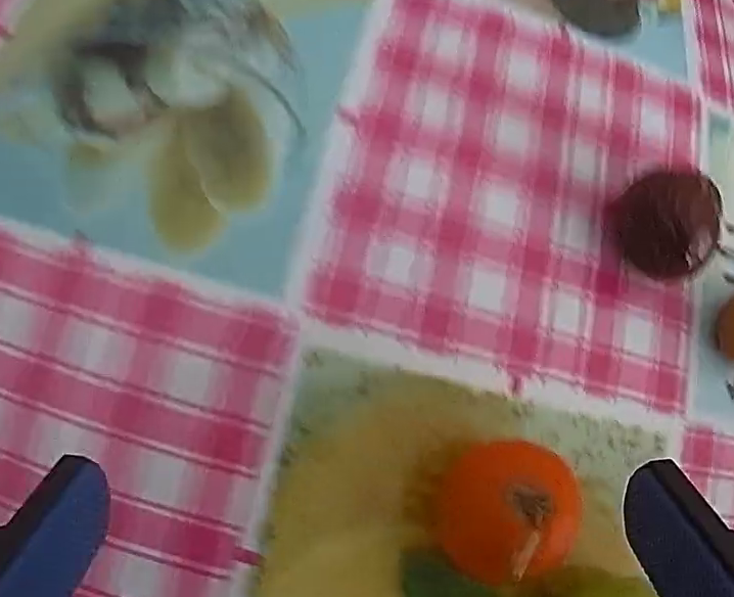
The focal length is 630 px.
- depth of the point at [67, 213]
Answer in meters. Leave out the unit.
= 0.155
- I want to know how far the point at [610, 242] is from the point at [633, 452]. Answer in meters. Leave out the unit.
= 0.065
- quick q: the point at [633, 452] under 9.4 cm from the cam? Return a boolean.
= false
